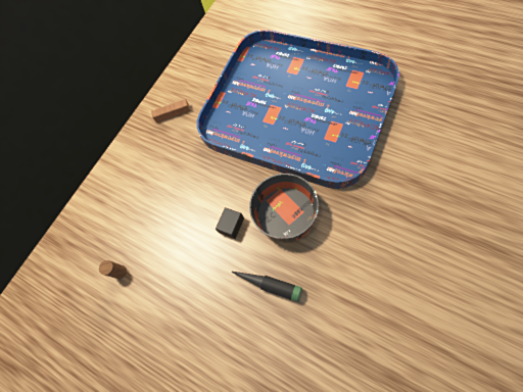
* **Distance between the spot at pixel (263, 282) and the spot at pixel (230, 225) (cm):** 8.2 cm
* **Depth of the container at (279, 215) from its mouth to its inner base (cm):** 3.4 cm
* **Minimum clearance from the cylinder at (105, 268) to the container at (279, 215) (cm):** 18.0 cm
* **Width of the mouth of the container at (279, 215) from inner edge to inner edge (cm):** 8.1 cm
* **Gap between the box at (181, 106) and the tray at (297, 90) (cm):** 2.8 cm
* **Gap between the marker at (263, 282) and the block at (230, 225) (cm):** 4.2 cm
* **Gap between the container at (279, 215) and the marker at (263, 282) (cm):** 4.4 cm
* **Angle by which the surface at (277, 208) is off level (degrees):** 0°
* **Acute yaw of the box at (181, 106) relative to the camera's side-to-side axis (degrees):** 17°
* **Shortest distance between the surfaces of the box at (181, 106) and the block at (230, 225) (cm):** 18.2 cm
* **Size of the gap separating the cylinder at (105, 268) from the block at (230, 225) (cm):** 13.1 cm
